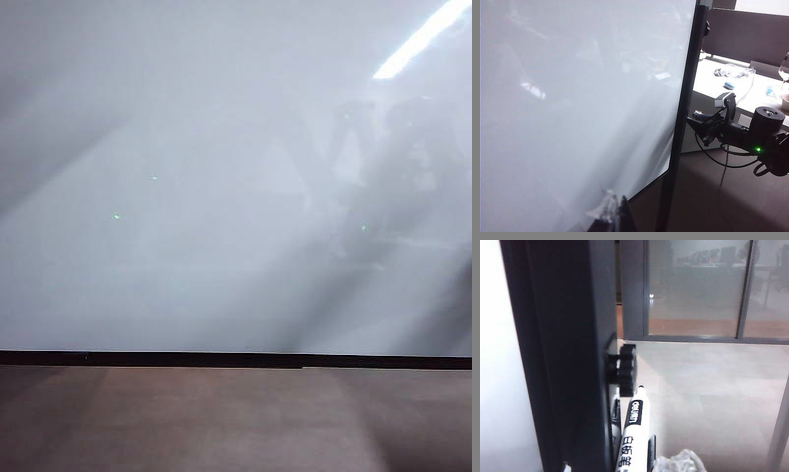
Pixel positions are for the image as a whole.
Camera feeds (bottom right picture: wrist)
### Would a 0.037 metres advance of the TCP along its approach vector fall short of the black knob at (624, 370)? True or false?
False

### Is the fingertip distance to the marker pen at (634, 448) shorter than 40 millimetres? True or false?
True

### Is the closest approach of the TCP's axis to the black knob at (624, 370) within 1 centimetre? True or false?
False

